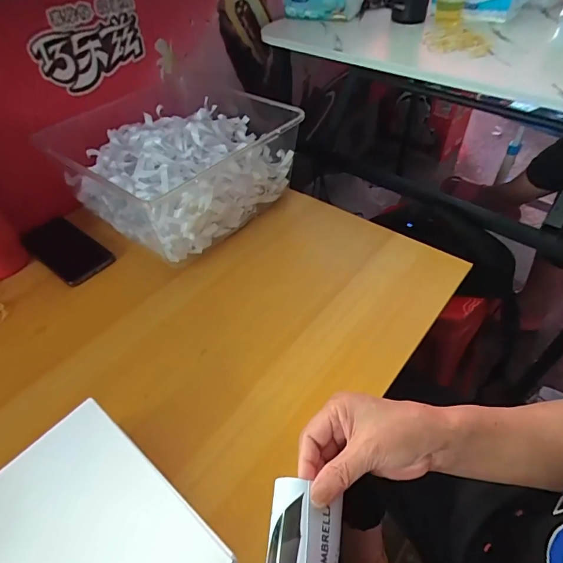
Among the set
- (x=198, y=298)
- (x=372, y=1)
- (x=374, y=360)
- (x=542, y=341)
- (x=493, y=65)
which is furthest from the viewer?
(x=542, y=341)

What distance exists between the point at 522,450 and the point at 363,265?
0.314 m

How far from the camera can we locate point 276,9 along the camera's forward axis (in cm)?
76.4

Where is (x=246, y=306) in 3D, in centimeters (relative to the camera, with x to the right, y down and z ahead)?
(-4.8, 3.4, 53.5)

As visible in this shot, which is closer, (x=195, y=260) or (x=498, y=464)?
(x=498, y=464)

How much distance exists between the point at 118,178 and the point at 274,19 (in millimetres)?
487

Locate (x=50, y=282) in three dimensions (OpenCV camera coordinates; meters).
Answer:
(-0.327, 0.001, 0.553)

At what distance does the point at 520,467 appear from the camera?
0.328 metres

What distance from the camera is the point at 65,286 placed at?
1.783 ft

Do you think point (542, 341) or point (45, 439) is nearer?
point (45, 439)

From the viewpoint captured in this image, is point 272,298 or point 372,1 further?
point 372,1

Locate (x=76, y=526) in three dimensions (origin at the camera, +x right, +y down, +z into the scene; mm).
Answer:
(-157, 188, 300)

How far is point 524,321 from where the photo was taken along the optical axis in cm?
114.0

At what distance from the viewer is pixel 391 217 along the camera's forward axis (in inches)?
30.26

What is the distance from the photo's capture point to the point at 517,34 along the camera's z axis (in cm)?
77.0

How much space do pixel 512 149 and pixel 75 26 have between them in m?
1.483

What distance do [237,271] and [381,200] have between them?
90.5cm

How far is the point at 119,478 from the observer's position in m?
0.322

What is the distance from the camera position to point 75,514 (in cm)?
30.4

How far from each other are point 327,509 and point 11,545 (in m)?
0.231

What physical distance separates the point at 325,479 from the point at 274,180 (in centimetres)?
47.2

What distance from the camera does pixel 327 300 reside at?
21.56 inches

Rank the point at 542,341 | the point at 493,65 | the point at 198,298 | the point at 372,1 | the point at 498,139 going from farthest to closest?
the point at 498,139 → the point at 542,341 → the point at 372,1 → the point at 493,65 → the point at 198,298
